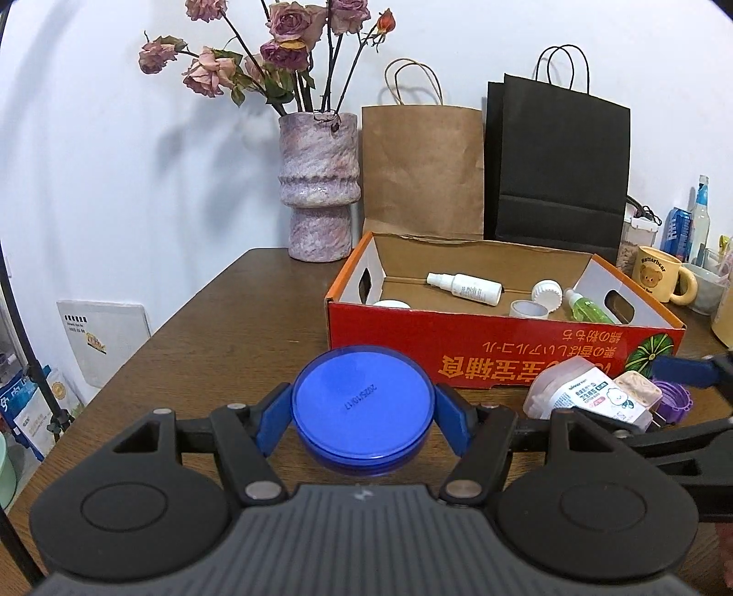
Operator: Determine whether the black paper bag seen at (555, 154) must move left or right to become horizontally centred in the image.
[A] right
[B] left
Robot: [B] left
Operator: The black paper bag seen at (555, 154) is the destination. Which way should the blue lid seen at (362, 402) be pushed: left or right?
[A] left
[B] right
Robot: [B] right
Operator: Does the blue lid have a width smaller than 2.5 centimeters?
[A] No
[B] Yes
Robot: [A] No
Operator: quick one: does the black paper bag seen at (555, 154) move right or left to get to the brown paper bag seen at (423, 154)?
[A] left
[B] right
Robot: [A] left
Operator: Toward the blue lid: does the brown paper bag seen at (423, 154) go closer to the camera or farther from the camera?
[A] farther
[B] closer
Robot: [B] closer
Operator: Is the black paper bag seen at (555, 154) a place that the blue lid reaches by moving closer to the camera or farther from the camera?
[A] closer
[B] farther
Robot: [B] farther
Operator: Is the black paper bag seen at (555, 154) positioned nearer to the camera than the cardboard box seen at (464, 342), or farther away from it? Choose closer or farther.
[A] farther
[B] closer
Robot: [A] farther
